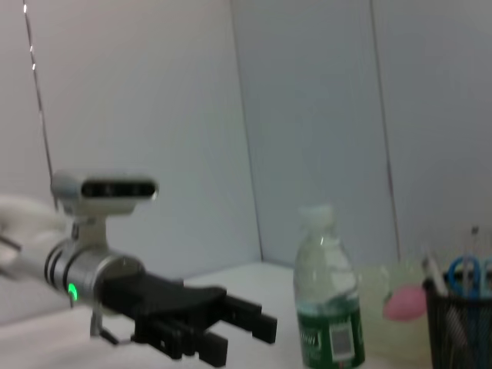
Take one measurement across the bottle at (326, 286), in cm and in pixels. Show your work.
Physical size ≈ 6.0 cm
Edge pixels: (294, 290), (358, 284)
Apparent size = √((358 - 294)² + (290 - 284)²) = 64 px
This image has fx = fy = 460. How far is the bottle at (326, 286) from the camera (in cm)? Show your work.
Distance from the camera = focal length × physical size / apparent size = 460 × 6.0 / 64 = 43.1 cm
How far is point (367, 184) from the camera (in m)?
0.736
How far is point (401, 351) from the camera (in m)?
0.503
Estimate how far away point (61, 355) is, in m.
0.616
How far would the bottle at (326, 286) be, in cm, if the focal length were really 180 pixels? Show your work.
Distance from the camera = focal length × physical size / apparent size = 180 × 6.0 / 64 = 16.9 cm
